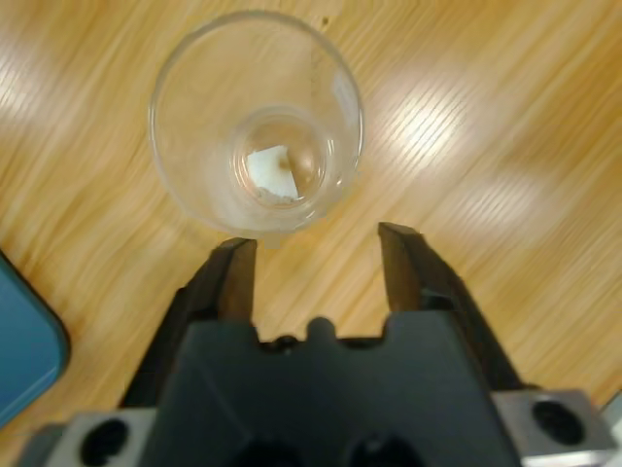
Input: I want to know how far the tumbler at (256, 123) is from the camera. Answer in centimeters.
Output: Estimated at 16.2 centimeters.
Input: I want to know how far pixel (501, 75) is from the camera. Answer in centimeters.
Output: Estimated at 16.8 centimeters.
Input: I want to know how far pixel (466, 269) is from the camera. Answer in centimeters.
Output: Estimated at 19.1 centimeters.
Input: I want to know how far pixel (294, 17) is from the camera. Answer in centimeters.
Output: Estimated at 16.2 centimeters.
Input: I want to know how far pixel (296, 281) is from the camera. Answer in centimeters.
Output: Estimated at 19.1 centimeters.
Input: I want to know how far pixel (334, 121) is from the camera. Answer in centimeters.
Output: Estimated at 16.9 centimeters.
Input: how far away is pixel (155, 75) from the camera in this shot
Answer in centimeters.
Output: I'd say 16.6 centimeters.
Input: Checking: how far is pixel (454, 187) from my camera right now? Answer in centimeters.
Output: Pixel (454, 187) sits about 18.1 centimeters away.
